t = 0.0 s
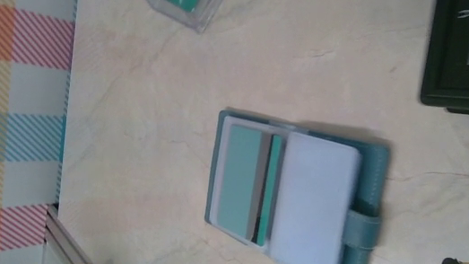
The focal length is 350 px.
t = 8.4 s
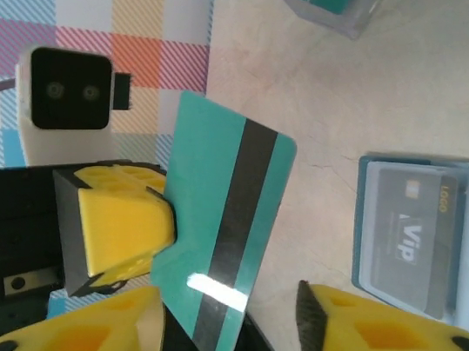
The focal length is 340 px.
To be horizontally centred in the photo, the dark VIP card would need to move left.
